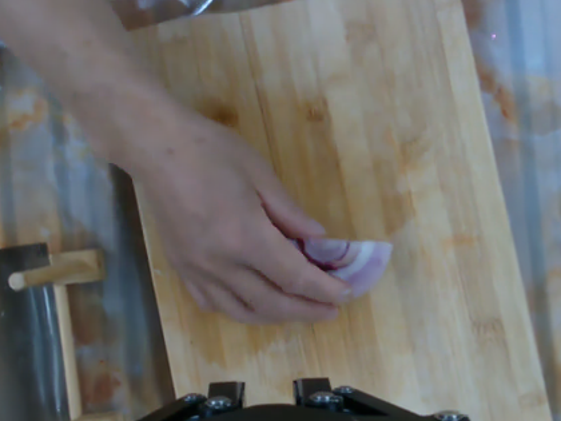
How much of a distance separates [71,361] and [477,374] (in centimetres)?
27.4

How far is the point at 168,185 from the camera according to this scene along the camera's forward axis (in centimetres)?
31.3

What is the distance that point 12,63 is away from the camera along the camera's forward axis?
0.433 meters

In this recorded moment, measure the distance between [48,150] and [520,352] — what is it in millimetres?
349

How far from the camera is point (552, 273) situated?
0.409 metres

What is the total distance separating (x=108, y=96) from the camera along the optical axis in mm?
308

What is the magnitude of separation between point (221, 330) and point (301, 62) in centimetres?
18.7

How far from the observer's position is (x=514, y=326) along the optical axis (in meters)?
0.392

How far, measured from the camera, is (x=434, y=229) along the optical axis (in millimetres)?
397

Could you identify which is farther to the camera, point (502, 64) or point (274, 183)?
point (502, 64)

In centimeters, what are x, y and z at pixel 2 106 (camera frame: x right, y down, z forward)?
(-19.8, -7.4, 43.2)

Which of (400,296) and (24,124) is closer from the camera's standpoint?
(400,296)

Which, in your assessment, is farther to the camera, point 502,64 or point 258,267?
point 502,64

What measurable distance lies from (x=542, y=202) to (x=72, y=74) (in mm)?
307

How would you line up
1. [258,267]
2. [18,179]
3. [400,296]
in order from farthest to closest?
[18,179] → [400,296] → [258,267]

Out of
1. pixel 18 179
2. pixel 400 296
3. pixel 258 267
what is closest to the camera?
pixel 258 267

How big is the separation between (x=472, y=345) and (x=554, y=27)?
22.1 cm

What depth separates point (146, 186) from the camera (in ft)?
1.054

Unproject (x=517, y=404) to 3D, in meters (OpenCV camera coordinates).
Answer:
(0.154, 0.126, 0.390)

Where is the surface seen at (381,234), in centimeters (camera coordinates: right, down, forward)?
(6.7, 1.6, 39.8)

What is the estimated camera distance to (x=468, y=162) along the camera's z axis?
398 millimetres

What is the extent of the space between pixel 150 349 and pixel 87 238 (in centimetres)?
9.0

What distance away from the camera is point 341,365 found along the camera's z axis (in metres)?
0.396
